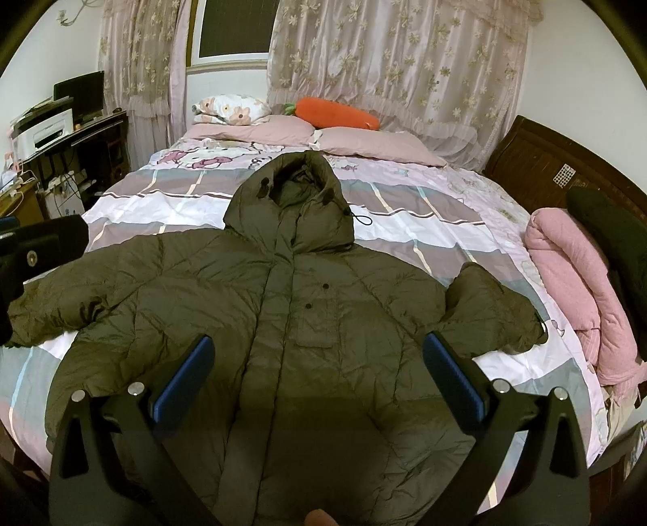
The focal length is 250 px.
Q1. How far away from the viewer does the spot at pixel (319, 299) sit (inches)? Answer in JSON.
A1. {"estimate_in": 15.6}

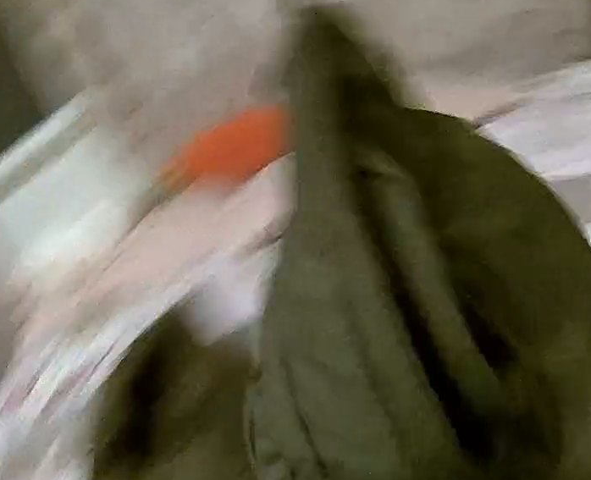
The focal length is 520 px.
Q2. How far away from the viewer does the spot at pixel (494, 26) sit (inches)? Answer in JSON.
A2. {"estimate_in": 54.5}

